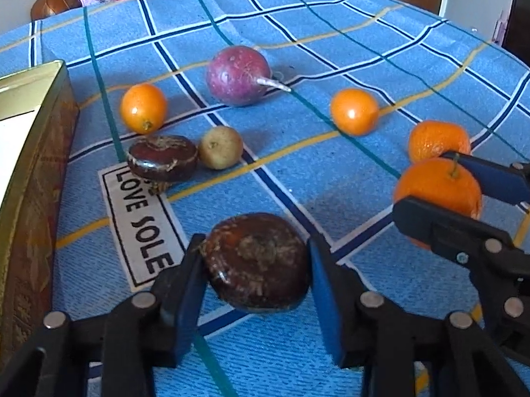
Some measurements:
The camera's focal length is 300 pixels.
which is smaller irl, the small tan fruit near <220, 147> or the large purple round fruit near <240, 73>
the small tan fruit
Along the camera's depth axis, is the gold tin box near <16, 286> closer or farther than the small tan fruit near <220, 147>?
closer
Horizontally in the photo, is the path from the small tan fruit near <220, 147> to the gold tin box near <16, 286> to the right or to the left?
left
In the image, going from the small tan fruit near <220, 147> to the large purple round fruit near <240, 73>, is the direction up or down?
up
